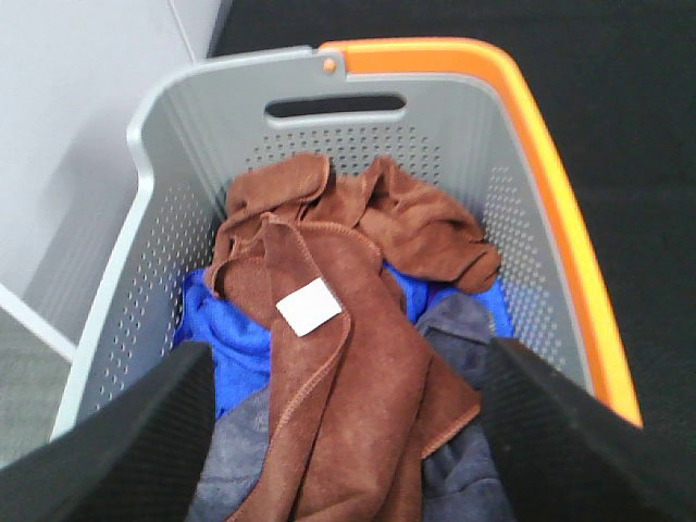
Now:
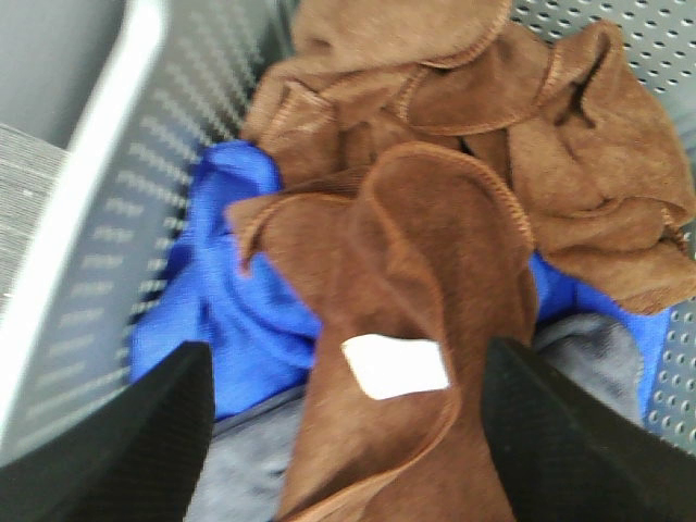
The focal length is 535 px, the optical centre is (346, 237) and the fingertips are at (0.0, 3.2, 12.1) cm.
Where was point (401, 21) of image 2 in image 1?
[277, 180]
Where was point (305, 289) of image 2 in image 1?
[257, 315]
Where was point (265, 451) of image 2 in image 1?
[255, 411]
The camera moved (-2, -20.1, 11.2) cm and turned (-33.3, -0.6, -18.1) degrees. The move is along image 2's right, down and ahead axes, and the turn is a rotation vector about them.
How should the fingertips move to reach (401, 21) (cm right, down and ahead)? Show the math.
Same point in image 1: (277, 180)
Lens distortion: small
Without the rotation = (277, 180) rotated by (33.3, 0.6, 18.1) degrees = (350, -222)
Disparity in y = -222 − 21 = -243 px
Pixels from centre = -222 − 237 = -459 px
Depth = (focal length × move down − pixels from centre × move ahead) / disparity = (535 × (-20.1) − (-459) × 11.2) / (-243) = (-10753.5 − (-5140.8)) / (-243) = -5612.7 / (-243) = 23.1 cm
Right of the camera = (x − centre x) × depth / focal length = (401 − 346) × 23.1 / 535 = 2.4 cm
Down from the camera = (y − centre y) × depth / focal length = (21 − 237) × 23.1 / 535 = -9.3 cm
From the fingertips = (right, down, depth) − fingertips = (2.4, -9.3, 23.1) − (0.0, 3.2, 12.1) = (2.4, -12.5, 11.0) cm
Between the fingers? no
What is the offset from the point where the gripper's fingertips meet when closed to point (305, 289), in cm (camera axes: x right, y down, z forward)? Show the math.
Same point in image 1: (257, 315)
Lens distortion: small
Without the rotation = (257, 315) rotated by (33.3, 0.6, 18.1) degrees = (285, -43)
Disparity in y = -43 − 289 = -332 px
Pixels from centre = -43 − 237 = -280 px
Depth = (focal length × move down − pixels from centre × move ahead) / disparity = (535 × (-20.1) − (-280) × 11.2) / (-332) = (-10753.5 − (-3136)) / (-332) = -7617.5 / (-332) = 22.9 cm
Right of the camera = (x − centre x) × depth / focal length = (305 − 346) × 22.9 / 535 = -1.8 cm
Down from the camera = (y − centre y) × depth / focal length = (289 − 237) × 22.9 / 535 = 2.2 cm
From the fingertips = (right, down, depth) − fingertips = (-1.8, 2.2, 22.9) − (0.0, 3.2, 12.1) = (-1.8, -1.0, 10.8) cm
Between the fingers? no
